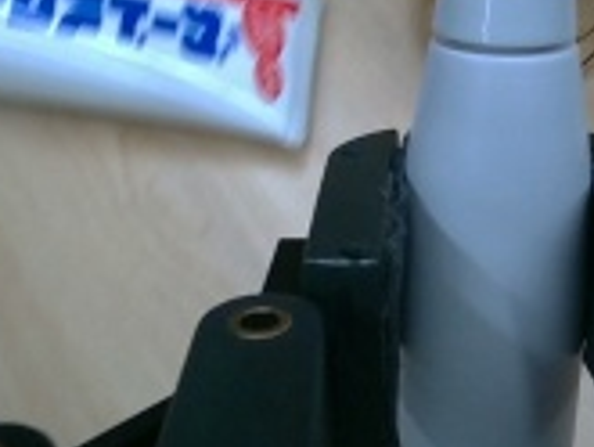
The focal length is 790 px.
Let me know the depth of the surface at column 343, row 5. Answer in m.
Approximately 0.261 m
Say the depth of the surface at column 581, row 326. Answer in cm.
Approximately 9.2 cm
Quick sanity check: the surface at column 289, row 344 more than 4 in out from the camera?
No
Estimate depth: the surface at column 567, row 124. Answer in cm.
Approximately 8.2 cm
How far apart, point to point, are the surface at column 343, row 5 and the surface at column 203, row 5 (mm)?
Approximately 50 mm
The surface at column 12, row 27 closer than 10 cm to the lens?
No
